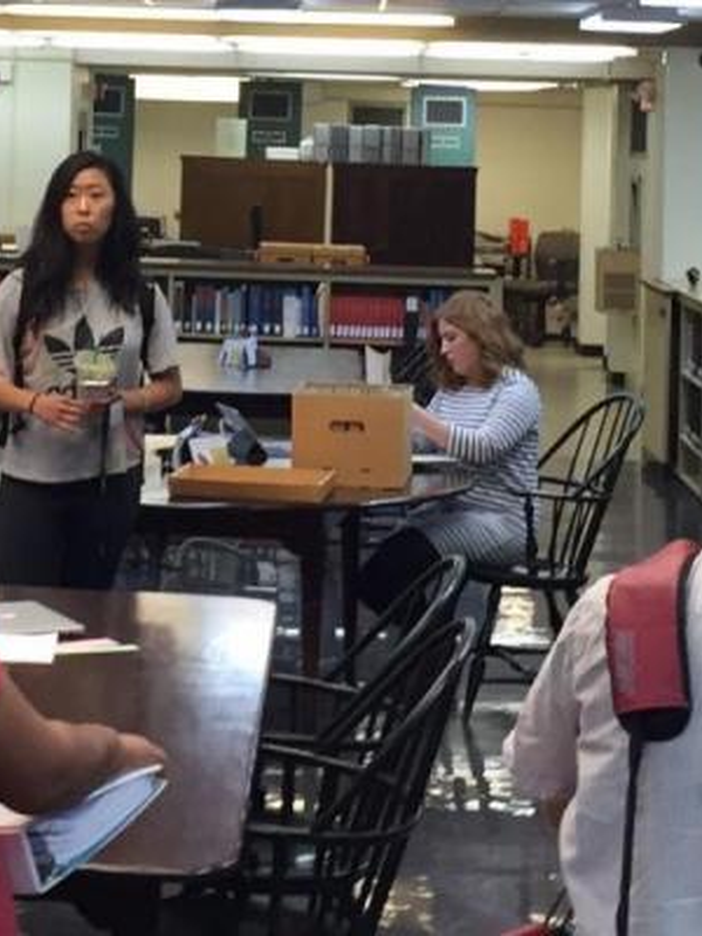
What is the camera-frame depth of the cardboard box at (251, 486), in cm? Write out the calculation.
Edge pixels: (170, 481), (332, 487)
Actual span across the line of sight ~ 37.1 cm
Apparent span = sqrt((332 - 170)**2 + (487 - 481)**2) = 162 px
Focal length ~ 2710 px
Depth = focal length * actual span / apparent span = 2710 * 37.1 / 162 = 620.6 cm
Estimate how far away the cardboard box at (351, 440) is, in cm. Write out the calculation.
Edge pixels: (290, 440), (412, 440)
Actual span across the line of sight ~ 28.6 cm
Apparent span = 412 - 290 = 122 px
Depth = focal length * actual span / apparent span = 2710 * 28.6 / 122 = 635.3 cm
